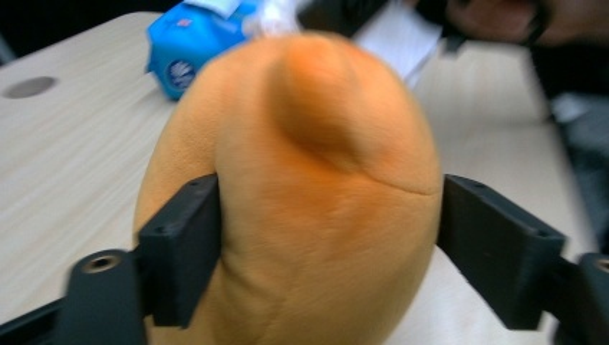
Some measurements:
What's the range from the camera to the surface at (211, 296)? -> 83 mm.
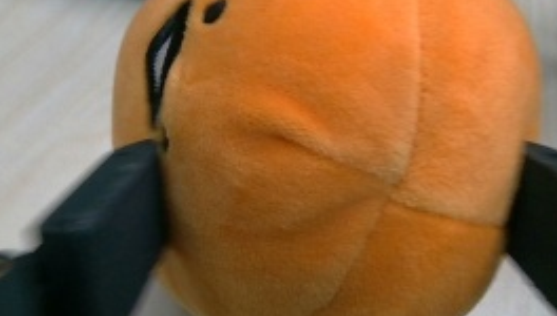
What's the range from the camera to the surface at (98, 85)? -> 230 mm.
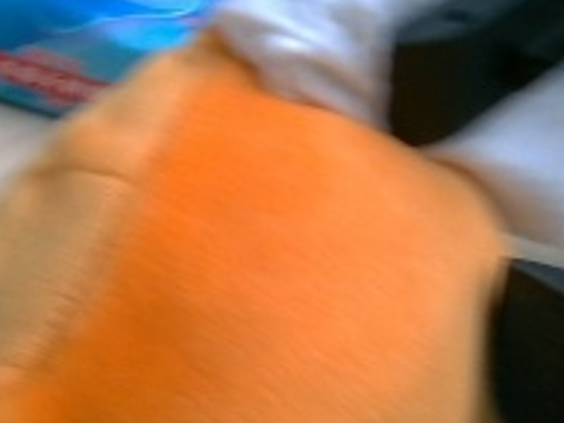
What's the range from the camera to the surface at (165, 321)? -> 79 mm.
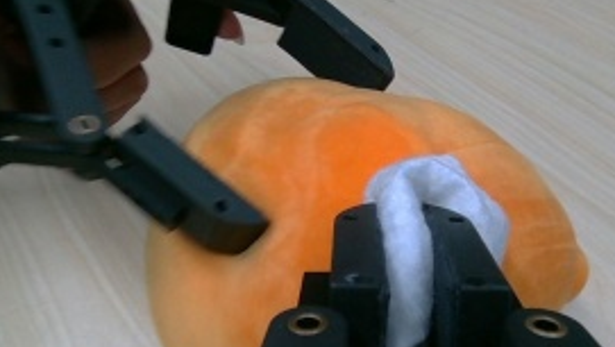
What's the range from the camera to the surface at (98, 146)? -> 120 mm.
